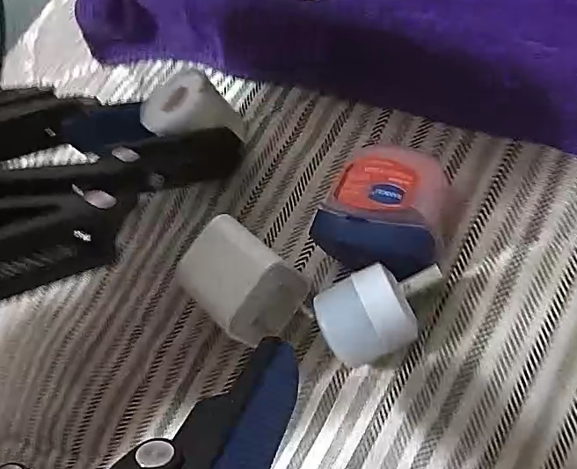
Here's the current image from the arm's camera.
[request] What's the depth to the spot at (529, 193), in cm? Digits only.
[reply] 14.6
[request] Where along the depth axis is the spot at (480, 273), counting from the camera, in cm? Digits only.
[reply] 14.4
[request] What's farther from the viewpoint: the spot at (62, 456) or the spot at (515, 316)?
[reply] spot at (62, 456)
[request] Judge whether the spot at (342, 450) lies more than 26 cm away from the camera.
[reply] no
[request] What's the depth to the spot at (412, 344), in cm? Digits only.
[reply] 14.5
